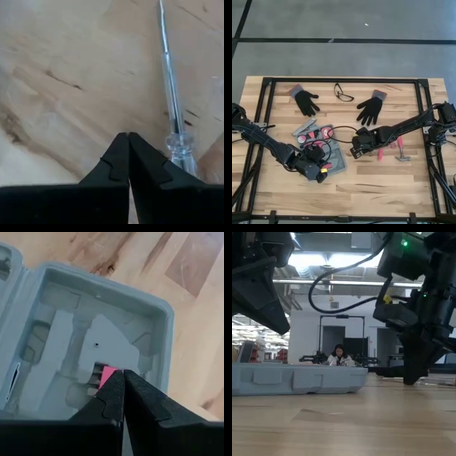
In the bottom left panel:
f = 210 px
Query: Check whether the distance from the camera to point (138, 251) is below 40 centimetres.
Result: Yes
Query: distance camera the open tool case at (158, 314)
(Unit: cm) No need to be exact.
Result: 18
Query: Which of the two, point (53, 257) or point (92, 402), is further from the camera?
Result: point (53, 257)
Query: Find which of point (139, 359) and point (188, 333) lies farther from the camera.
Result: point (188, 333)
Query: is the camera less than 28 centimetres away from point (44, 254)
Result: Yes
